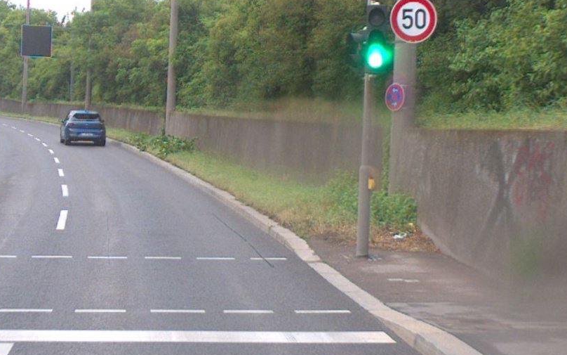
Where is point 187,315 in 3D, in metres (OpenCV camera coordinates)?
(-0.86, 1.18, 10.13)

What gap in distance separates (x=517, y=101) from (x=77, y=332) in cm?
872

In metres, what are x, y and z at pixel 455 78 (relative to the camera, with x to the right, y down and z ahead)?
(3.05, -1.68, 20.32)

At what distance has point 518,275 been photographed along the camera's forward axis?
1271cm

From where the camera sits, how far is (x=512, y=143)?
526 inches

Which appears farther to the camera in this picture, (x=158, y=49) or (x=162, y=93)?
(x=162, y=93)

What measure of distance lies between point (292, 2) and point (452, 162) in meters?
12.2

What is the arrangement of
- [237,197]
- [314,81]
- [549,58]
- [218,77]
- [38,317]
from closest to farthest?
[38,317], [549,58], [237,197], [314,81], [218,77]

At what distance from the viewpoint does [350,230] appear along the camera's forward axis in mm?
16527

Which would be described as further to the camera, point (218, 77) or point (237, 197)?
point (218, 77)

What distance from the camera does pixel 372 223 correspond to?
54.8 ft

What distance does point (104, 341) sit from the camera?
8.74 m

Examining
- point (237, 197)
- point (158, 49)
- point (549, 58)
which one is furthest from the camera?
point (158, 49)

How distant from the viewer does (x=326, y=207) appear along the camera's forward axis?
19011 mm

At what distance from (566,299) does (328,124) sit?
12.2 metres

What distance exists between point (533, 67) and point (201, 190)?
11.5 meters

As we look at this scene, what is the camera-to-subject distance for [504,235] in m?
13.3

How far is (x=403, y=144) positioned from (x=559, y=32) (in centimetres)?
408

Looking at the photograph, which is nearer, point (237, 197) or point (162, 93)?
point (237, 197)

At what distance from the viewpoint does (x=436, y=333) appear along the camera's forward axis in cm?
895

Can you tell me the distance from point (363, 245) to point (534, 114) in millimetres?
2757

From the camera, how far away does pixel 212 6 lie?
47443 mm

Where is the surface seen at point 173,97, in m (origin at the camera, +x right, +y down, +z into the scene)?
(-4.57, -3.15, 46.79)
